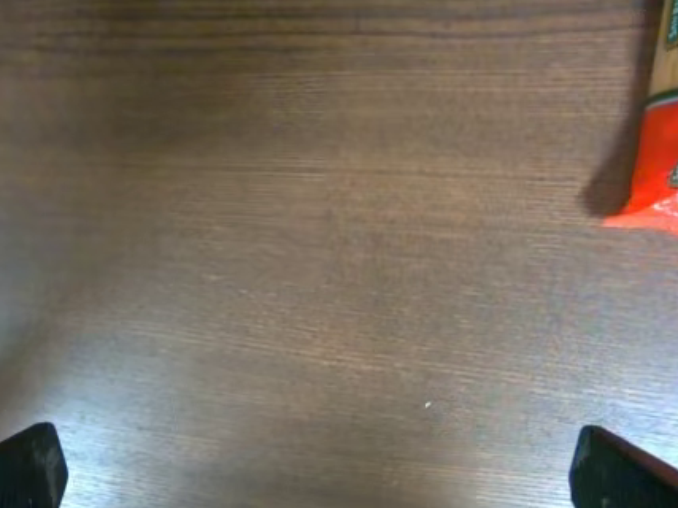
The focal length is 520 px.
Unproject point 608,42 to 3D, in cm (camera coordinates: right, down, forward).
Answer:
(13.3, -10.4, 25.9)

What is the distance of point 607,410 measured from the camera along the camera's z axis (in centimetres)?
26.1

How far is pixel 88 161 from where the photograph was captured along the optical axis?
0.322 meters

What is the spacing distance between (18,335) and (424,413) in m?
0.270

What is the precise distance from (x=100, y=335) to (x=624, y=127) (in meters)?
0.320

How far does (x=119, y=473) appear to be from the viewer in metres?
0.320

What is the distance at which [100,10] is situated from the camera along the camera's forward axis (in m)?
0.319

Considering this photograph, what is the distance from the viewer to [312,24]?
0.953 feet

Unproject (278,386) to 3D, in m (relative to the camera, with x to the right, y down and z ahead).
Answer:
(-0.035, 0.077, 0.297)

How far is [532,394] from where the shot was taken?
268 millimetres

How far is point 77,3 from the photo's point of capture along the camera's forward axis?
323 millimetres

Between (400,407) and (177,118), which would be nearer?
(400,407)

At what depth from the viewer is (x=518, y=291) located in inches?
10.58

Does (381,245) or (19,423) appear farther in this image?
(19,423)

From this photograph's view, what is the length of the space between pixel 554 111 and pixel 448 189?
64 mm

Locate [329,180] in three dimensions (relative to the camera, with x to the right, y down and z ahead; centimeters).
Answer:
(-0.6, -4.1, 28.9)

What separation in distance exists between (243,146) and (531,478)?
239 millimetres

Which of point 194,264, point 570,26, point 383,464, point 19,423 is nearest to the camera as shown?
point 570,26

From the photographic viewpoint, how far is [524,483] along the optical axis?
10.60 inches

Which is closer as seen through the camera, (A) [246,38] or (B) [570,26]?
(B) [570,26]

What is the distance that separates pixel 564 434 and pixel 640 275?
0.088 m

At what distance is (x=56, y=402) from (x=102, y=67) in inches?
8.62

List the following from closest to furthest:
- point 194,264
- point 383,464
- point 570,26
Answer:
point 570,26 < point 383,464 < point 194,264
